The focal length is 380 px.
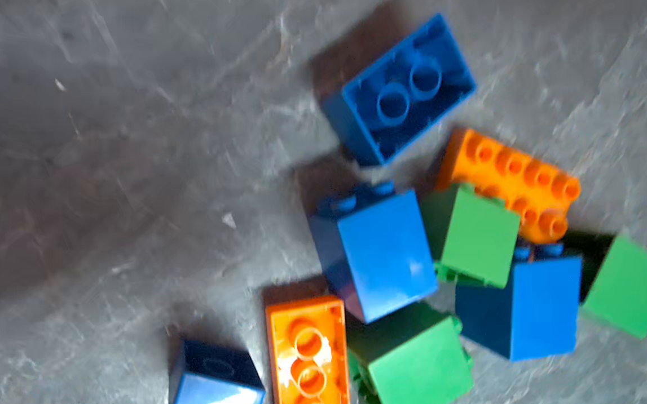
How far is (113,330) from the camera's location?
13.9 centimetres

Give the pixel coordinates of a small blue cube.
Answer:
(216, 393)

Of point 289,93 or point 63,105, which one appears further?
point 289,93

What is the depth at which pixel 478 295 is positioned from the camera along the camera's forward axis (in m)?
0.19

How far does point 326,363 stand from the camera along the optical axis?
0.548ft

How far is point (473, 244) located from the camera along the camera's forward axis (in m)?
0.17

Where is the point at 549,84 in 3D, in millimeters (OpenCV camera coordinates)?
(102, -49, 212)

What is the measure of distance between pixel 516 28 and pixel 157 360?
0.21 meters

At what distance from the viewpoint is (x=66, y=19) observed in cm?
13.0

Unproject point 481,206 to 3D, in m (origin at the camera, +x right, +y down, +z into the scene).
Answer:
(0.060, 0.003, 0.169)

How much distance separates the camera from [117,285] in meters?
0.14

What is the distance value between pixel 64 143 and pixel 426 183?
0.512ft

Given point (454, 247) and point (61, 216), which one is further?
point (454, 247)

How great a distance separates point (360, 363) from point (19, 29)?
0.582 ft

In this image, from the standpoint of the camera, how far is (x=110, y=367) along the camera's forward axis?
0.14 meters

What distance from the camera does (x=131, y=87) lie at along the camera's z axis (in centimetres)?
13.9

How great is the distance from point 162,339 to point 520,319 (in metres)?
0.15

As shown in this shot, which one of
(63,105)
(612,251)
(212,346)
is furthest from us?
(612,251)
